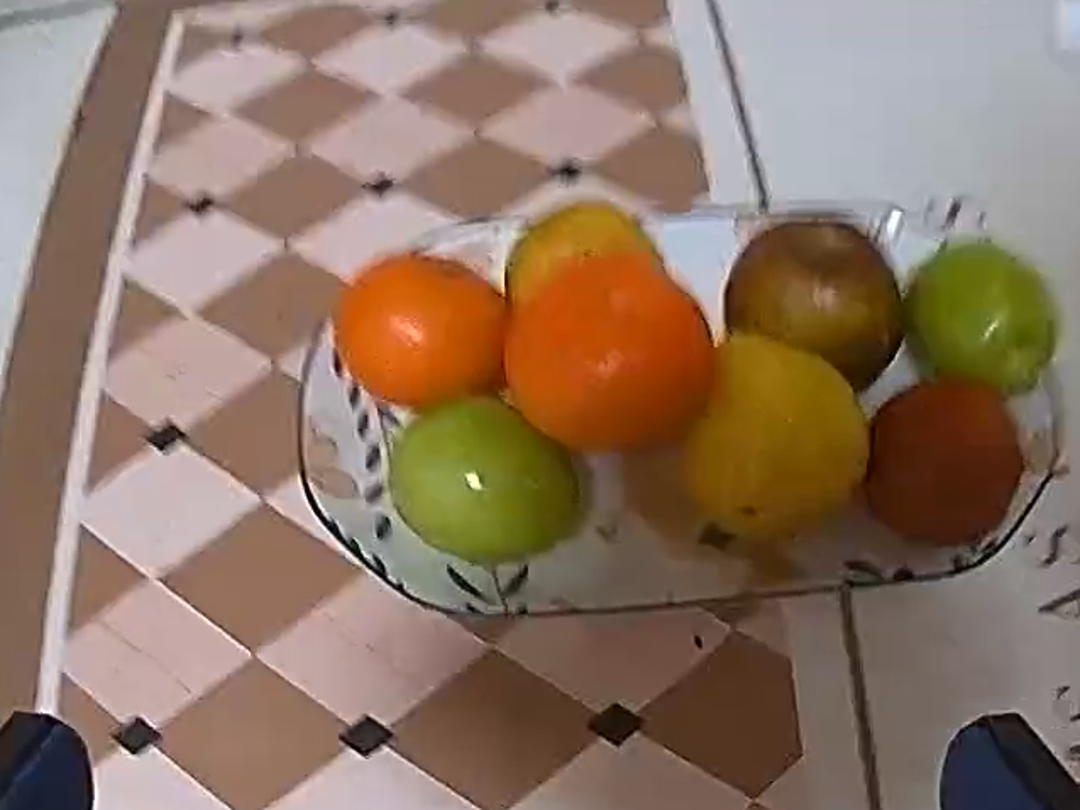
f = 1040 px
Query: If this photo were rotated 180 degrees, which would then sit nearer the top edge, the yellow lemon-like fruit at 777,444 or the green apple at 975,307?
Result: the yellow lemon-like fruit
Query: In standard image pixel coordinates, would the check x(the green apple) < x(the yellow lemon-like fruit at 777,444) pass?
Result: no
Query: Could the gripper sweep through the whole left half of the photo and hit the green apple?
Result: no
